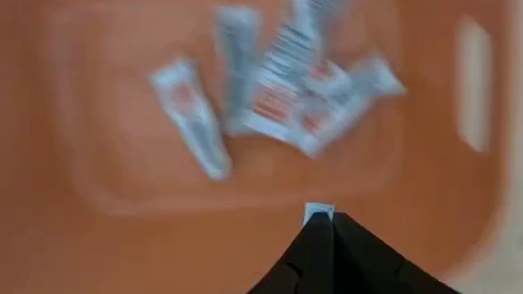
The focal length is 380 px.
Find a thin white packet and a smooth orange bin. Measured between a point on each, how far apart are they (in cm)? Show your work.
Thin white packet: at (176, 85), depth ≈ 18.7 cm
Smooth orange bin: at (96, 223), depth ≈ 19.0 cm
Difference across the image ≈ 8.2 cm
Depth difference = 19.0 - 18.7 = 0.3 cm
Distance = √(difference across the image² + depth difference²) = √(8.2² + 0.3²) = 8.2 cm
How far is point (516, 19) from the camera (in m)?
0.119
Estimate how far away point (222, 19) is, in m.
0.183
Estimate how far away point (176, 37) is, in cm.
18.4
